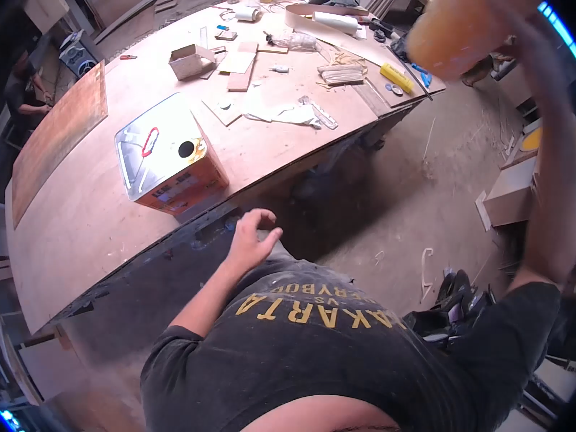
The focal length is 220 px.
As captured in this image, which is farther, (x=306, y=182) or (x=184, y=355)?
(x=306, y=182)

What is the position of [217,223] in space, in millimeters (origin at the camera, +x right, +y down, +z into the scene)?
(-467, 51, 1432)

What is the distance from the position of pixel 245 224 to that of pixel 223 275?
0.362 feet

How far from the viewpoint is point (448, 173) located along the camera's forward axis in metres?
1.671

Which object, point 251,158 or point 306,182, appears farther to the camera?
point 306,182

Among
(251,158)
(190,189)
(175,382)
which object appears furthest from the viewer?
(251,158)

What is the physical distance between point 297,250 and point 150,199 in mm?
1172

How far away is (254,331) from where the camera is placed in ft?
0.738

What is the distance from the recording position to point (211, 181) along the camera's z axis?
2.035ft

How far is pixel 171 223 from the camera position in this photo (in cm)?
69.2

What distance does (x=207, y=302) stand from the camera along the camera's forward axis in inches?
15.23

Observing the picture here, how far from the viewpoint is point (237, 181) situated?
2.347 ft

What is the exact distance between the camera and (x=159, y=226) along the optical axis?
67.7 cm

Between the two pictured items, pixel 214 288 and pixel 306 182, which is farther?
pixel 306 182

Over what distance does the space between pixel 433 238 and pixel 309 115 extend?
154.4 centimetres

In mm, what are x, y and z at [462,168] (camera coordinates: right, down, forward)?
(1804, -496, 1724)

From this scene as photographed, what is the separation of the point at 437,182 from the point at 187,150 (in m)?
1.996

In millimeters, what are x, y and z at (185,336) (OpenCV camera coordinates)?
(-179, 213, 317)

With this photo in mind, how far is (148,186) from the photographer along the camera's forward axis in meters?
0.439

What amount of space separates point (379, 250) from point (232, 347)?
155.4cm

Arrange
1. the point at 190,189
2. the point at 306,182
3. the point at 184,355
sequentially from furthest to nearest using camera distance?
1. the point at 306,182
2. the point at 190,189
3. the point at 184,355

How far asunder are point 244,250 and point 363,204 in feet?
4.561

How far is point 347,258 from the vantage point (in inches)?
60.95
